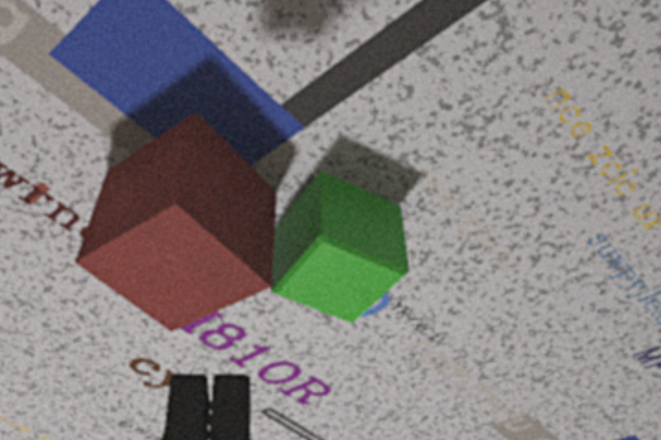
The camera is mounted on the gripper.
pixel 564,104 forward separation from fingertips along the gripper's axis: 7.5 cm
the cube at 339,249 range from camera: 17.4 cm
